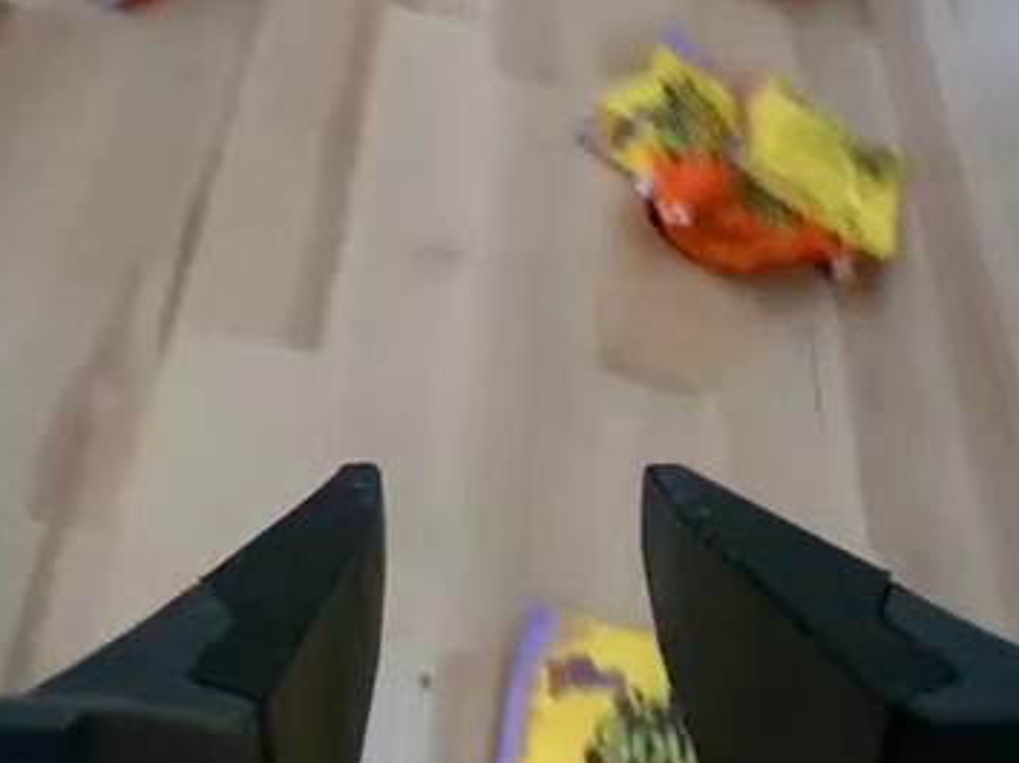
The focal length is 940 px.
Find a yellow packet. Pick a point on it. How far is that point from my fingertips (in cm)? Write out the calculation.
Where the fingertips would meet: pixel (517, 503), depth ≈ 11.0 cm
Yellow packet: pixel (821, 171), depth ≈ 35.0 cm
Forward = object depth − fingertip depth = 35.0 − 11.0 = 24.0 cm
Right of the fingertips ≈ 13.7 cm
Down from the fingertips ≈ -8.3 cm
Straight-line distance = √(forward² + right² + down²) = √(24.0² + 13.7² + (-8.3)²) = 28.9 cm
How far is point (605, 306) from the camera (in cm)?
30.9
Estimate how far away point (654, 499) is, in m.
0.102
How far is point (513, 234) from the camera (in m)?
0.314
